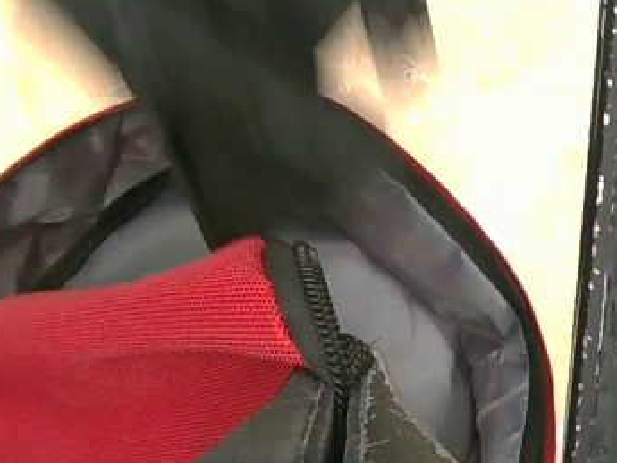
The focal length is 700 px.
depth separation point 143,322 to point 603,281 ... 238 mm
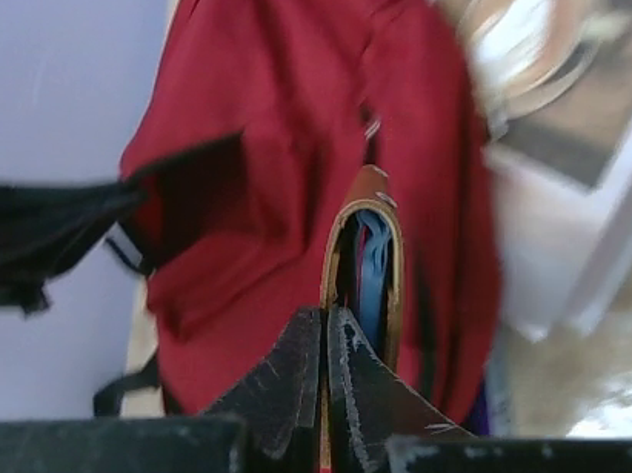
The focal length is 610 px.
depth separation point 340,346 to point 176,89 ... 272 mm
